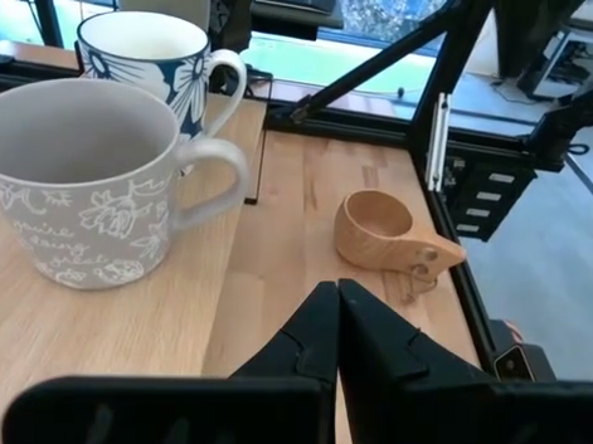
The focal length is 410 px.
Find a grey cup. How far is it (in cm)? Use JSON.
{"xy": [78, 156], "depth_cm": 26.4}
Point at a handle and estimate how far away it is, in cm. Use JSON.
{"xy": [208, 149], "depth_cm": 22.6}
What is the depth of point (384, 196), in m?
0.51
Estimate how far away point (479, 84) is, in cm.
319.4
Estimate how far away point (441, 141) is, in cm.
63.5
